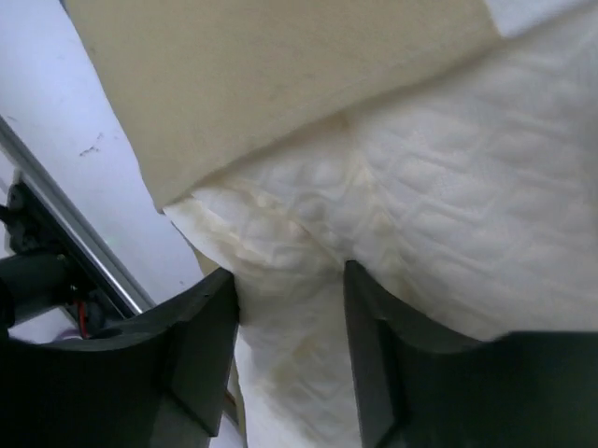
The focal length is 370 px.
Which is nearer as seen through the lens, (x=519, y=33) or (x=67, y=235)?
(x=519, y=33)

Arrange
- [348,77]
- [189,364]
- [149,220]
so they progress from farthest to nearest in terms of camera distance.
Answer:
[149,220] → [348,77] → [189,364]

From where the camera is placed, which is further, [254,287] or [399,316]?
[254,287]

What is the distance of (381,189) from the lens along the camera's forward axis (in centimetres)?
12.1

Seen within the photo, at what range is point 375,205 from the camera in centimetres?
12.4

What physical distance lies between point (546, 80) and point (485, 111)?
0.58 inches

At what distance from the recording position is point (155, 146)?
15.1 centimetres

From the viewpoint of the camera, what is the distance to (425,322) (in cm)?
8.5

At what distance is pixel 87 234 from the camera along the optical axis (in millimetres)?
340

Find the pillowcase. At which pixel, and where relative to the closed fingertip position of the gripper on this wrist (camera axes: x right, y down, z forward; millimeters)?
(280,84), offset (-3, -65, -26)

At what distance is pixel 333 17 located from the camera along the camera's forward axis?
112mm

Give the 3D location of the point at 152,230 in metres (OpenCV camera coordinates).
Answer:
(-0.124, 0.008, 0.293)

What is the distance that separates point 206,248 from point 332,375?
6.9 centimetres

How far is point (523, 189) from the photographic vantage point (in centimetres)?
10.0

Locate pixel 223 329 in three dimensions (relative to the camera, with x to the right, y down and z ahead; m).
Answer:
(-0.026, 0.034, 0.114)

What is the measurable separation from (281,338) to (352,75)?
0.097 meters

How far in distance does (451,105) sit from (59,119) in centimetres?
32.9

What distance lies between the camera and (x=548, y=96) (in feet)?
0.299
